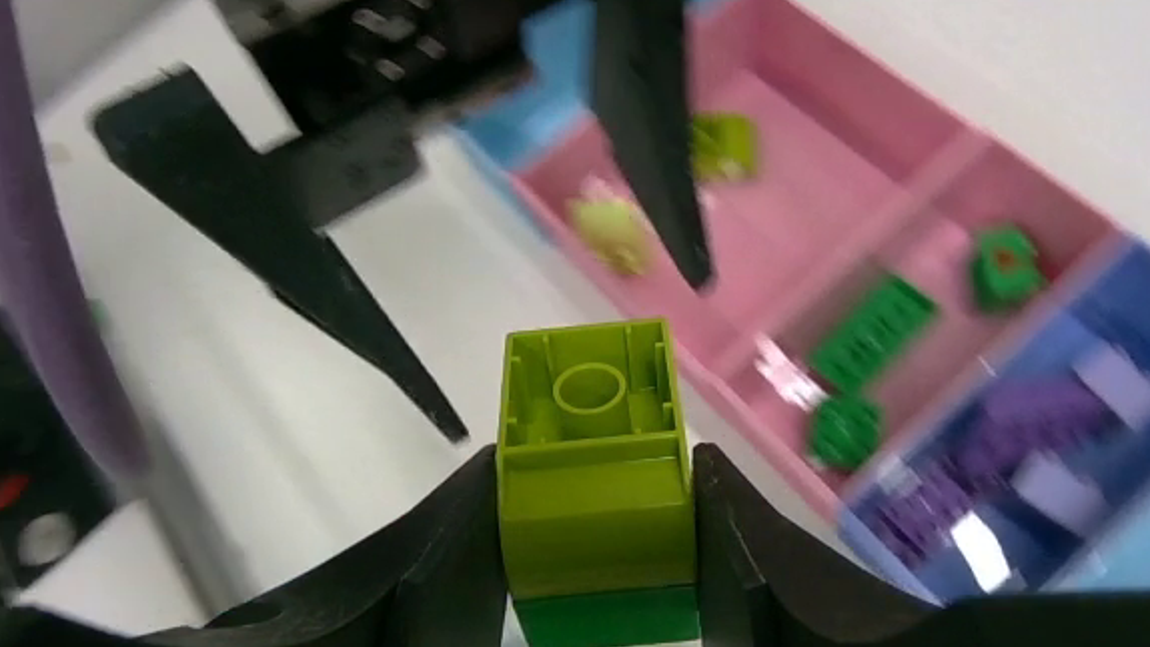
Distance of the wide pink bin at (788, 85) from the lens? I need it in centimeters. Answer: about 44.9 centimeters
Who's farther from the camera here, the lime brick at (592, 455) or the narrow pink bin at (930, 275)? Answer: the narrow pink bin
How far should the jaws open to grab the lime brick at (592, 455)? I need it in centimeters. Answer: about 3.1 centimeters
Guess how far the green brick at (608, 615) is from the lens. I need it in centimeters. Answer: about 14.1 centimeters
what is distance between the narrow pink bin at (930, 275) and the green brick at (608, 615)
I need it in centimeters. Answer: about 31.5 centimeters
